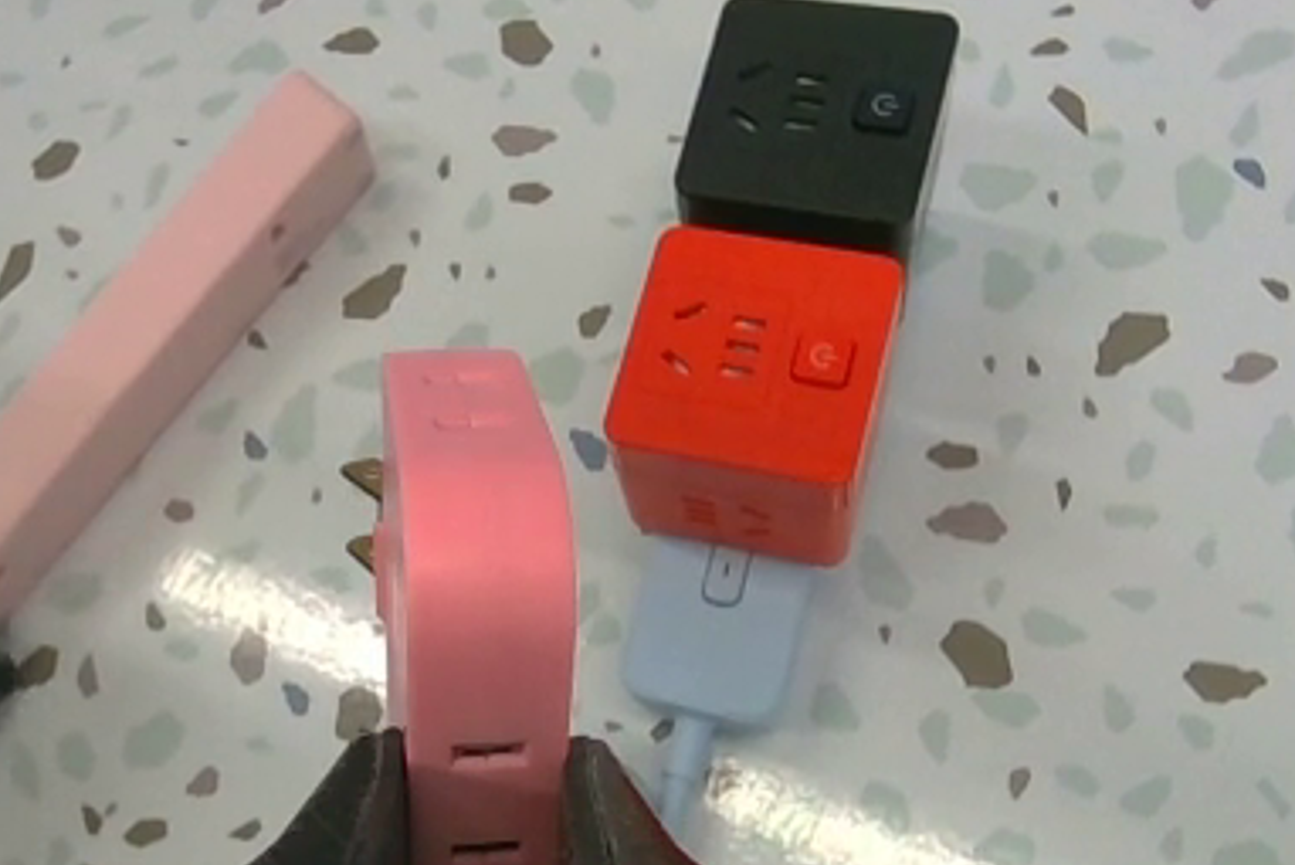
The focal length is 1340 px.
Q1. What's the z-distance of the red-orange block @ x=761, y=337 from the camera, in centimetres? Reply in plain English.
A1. Relative to the camera, the red-orange block @ x=761, y=337 sits at a depth of 31 centimetres.

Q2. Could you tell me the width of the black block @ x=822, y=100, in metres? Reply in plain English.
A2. The real width of the black block @ x=822, y=100 is roughly 0.06 metres.

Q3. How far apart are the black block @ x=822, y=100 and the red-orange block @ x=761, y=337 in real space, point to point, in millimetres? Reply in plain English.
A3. The Euclidean distance from the black block @ x=822, y=100 to the red-orange block @ x=761, y=337 measures 66 millimetres.

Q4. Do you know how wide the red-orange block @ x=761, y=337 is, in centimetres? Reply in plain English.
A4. To grasp the red-orange block @ x=761, y=337, the gripper must open about 6 centimetres.

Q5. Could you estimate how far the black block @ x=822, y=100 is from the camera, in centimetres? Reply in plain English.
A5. The black block @ x=822, y=100 has a depth from the camera of 32 centimetres.

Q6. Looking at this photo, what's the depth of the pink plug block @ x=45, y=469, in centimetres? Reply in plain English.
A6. From the lens, the pink plug block @ x=45, y=469 is about 40 centimetres away.

